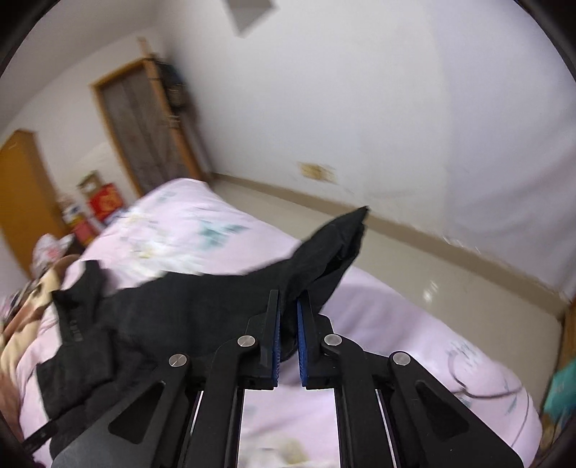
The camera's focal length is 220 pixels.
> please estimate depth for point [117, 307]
Around 348 millimetres
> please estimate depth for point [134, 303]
Around 332 millimetres
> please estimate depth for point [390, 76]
Around 536 millimetres
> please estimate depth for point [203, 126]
Around 1968 millimetres
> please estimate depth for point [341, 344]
Around 72 millimetres
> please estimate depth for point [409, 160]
Around 706 millimetres
